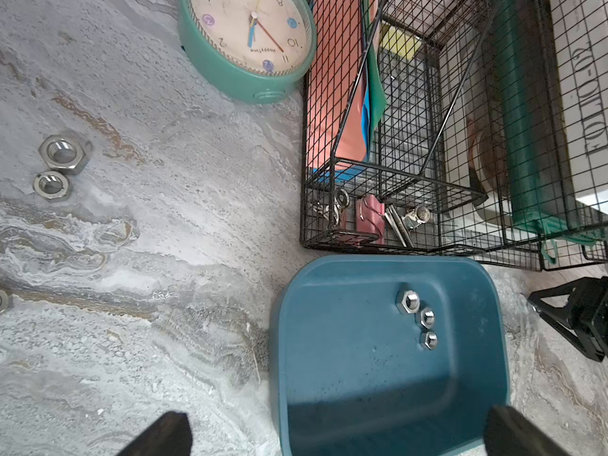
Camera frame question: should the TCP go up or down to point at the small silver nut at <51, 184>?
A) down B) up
B

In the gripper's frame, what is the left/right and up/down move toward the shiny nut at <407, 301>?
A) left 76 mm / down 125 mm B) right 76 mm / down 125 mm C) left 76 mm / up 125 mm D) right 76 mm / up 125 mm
B

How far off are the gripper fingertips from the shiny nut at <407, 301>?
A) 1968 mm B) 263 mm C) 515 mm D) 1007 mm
B

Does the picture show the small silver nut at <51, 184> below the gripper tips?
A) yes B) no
B

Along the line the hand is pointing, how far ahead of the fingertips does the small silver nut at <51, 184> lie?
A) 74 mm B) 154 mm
B

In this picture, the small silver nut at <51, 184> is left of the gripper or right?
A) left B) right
A

